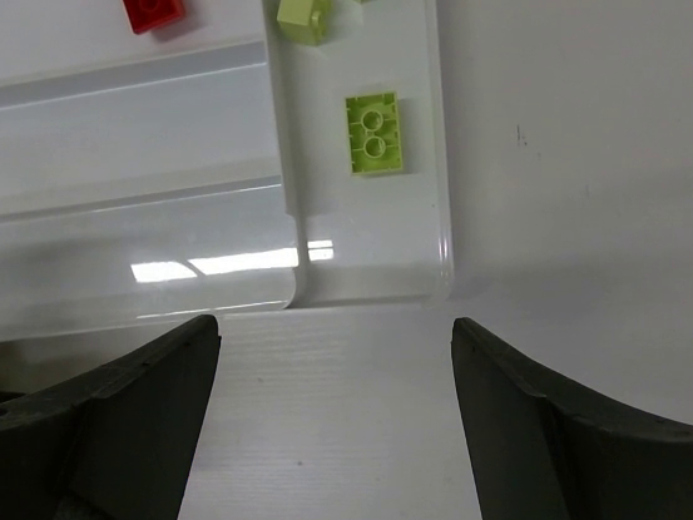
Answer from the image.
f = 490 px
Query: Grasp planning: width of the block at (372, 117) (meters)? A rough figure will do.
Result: 0.03 m
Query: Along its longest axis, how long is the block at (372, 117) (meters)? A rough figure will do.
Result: 0.05 m
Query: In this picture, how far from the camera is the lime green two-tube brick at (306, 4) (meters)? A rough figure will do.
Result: 0.28 m
